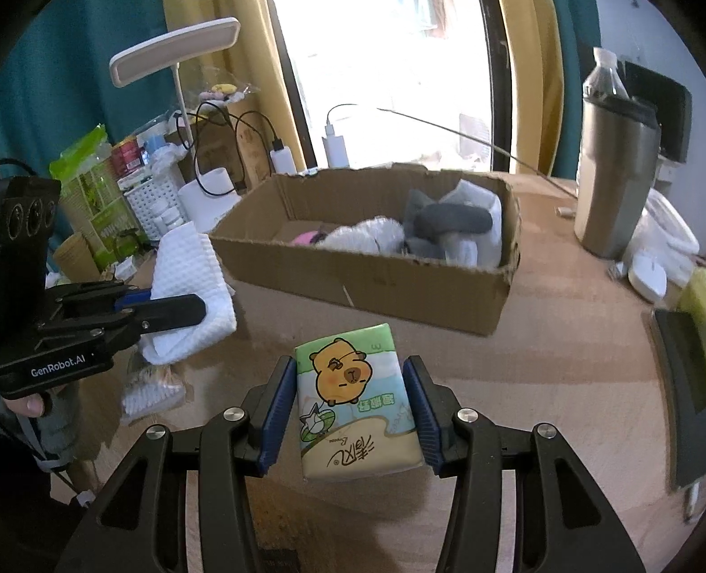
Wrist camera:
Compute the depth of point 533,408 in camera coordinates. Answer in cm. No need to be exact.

13

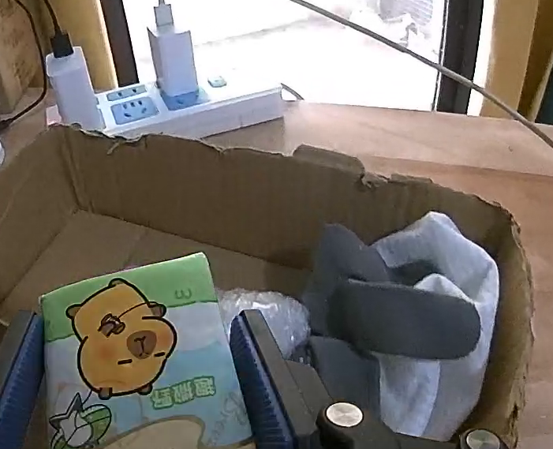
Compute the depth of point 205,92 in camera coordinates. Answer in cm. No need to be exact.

37

